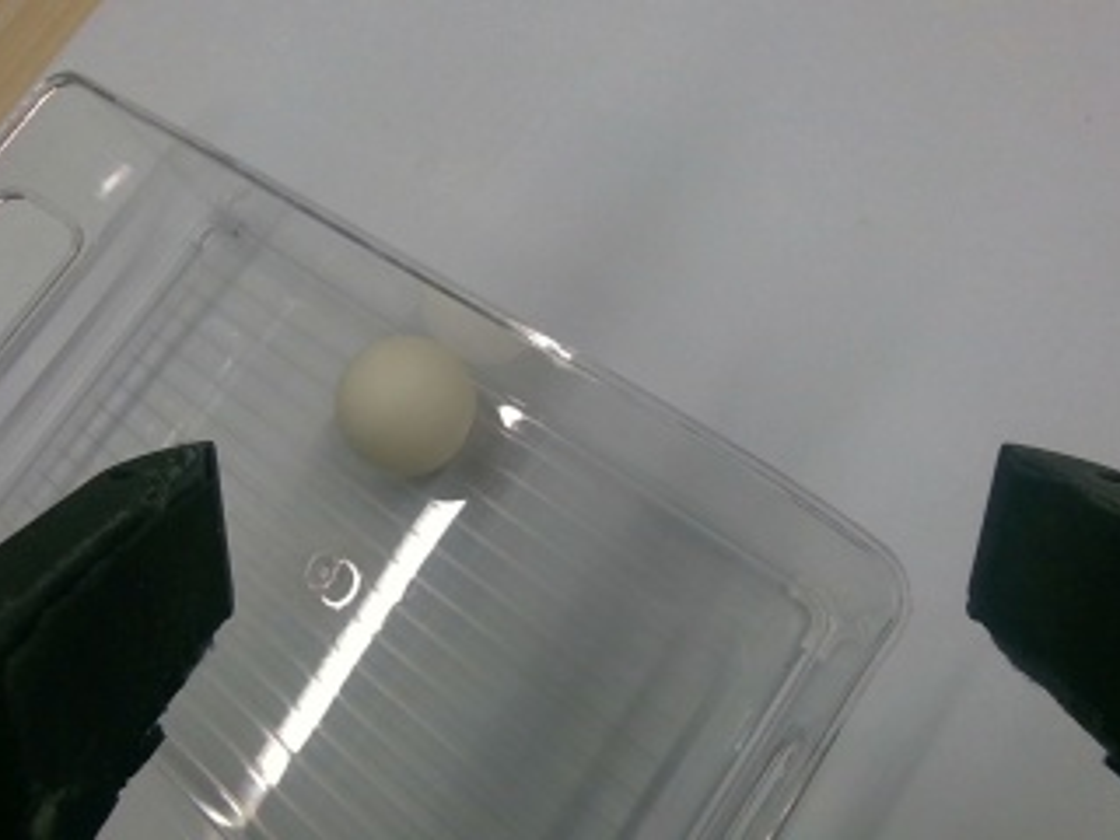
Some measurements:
**Question:** For a 9 cm opening, is the white ball at x=404, y=393 narrow enough? Yes or no?
**Answer:** Yes.

